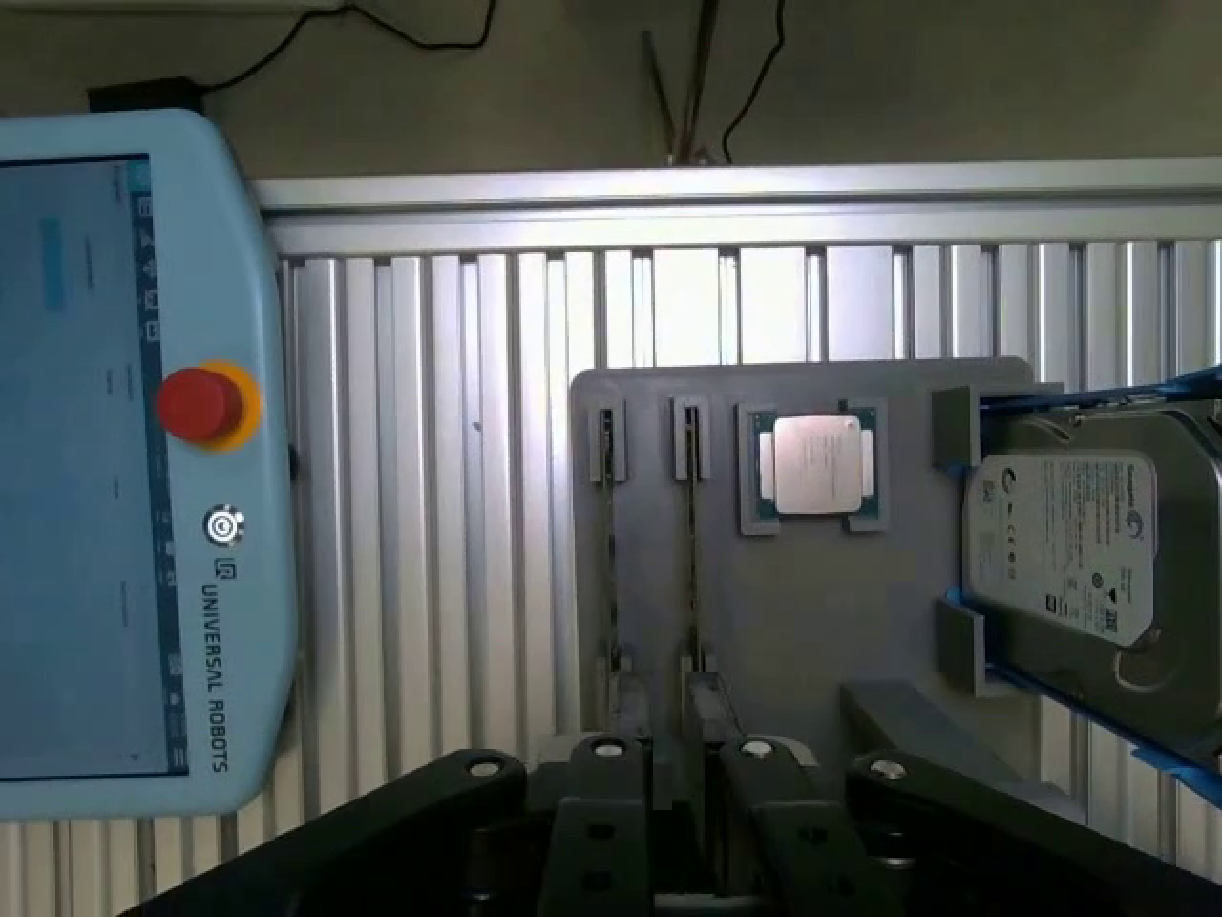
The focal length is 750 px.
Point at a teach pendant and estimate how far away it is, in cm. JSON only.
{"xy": [134, 480], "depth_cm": 31.5}
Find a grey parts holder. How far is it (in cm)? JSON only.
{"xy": [802, 633], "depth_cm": 33.7}
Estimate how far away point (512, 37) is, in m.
1.232
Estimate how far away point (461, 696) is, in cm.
35.1
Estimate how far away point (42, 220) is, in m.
0.312
